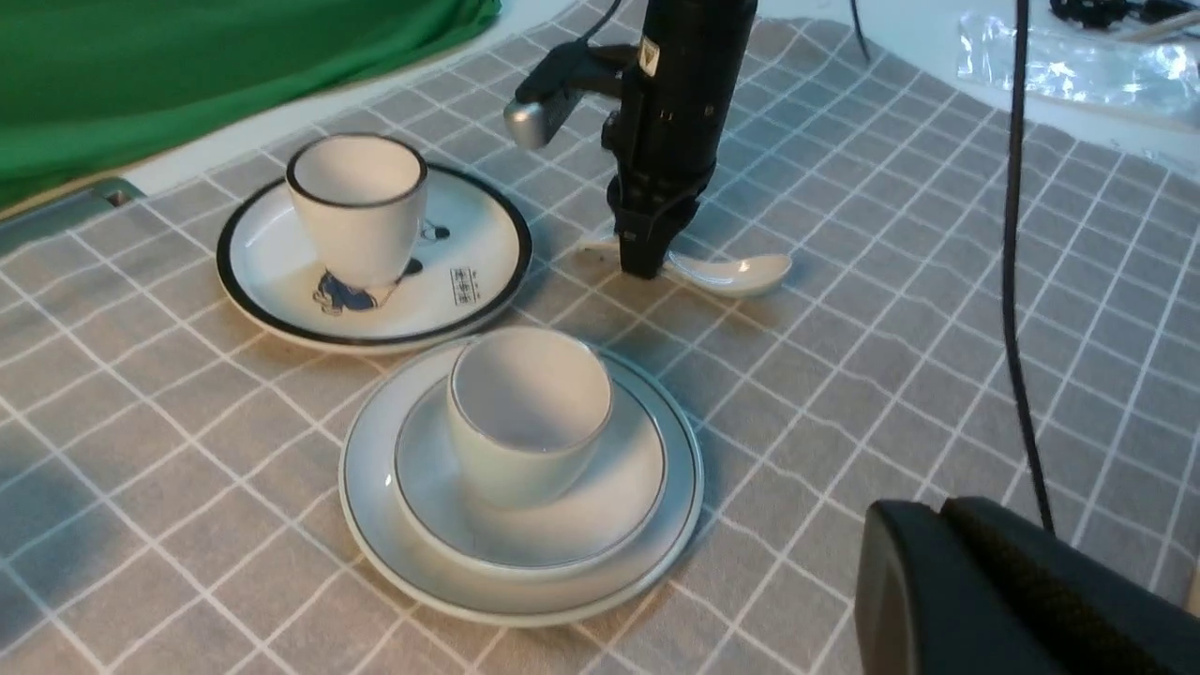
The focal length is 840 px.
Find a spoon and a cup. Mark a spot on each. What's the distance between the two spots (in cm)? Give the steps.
Spoon: pixel (747, 277), depth ≈ 56.5 cm
Cup: pixel (531, 385), depth ≈ 39.4 cm
Difference across the image ≈ 14.5 cm
Depth difference = 56.5 - 39.4 = 17.1 cm
Straight-line distance = √(difference across the image² + depth difference²) = √(14.5² + 17.1²) = 22.4 cm
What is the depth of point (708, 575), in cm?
41.7
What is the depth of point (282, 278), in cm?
52.3
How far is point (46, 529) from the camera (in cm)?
39.4
